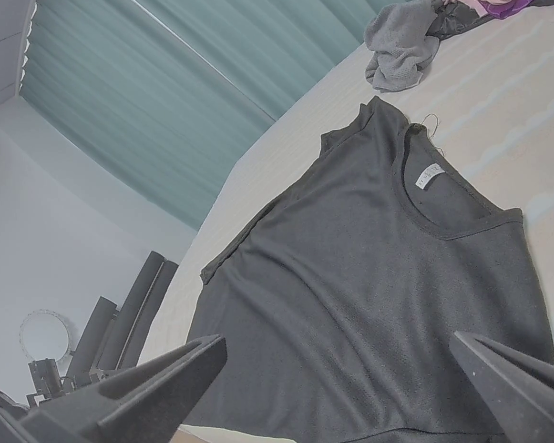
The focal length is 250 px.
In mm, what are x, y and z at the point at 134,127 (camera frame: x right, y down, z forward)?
(-1279, -797, 2009)

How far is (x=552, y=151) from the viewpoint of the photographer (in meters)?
0.112

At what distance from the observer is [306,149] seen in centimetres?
60.2

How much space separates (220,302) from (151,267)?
2250 millimetres

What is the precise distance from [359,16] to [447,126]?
1.463 metres

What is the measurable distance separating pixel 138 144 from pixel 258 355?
7.836 feet

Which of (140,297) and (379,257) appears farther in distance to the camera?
(140,297)

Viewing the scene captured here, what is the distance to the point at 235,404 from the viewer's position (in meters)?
0.264

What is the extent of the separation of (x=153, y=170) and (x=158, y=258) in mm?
858

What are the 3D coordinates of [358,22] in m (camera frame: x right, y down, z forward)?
(0.432, -1.203, 1.170)

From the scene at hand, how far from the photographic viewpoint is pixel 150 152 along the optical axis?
2162 millimetres

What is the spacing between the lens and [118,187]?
2459mm

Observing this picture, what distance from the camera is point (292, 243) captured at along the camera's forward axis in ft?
1.217

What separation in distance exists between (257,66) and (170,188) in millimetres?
1477

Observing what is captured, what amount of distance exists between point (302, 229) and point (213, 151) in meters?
1.852

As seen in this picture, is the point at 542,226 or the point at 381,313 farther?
the point at 381,313

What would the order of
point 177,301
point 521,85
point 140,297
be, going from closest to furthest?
point 521,85
point 177,301
point 140,297

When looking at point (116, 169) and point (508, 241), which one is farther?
point (116, 169)

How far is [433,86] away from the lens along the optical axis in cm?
29.8

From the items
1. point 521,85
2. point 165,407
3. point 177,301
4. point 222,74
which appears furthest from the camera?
point 222,74

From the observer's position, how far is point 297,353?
0.753 ft

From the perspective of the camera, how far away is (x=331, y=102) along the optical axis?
0.696 metres

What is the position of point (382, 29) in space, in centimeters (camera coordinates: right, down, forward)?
(18.5, -37.6, 37.1)
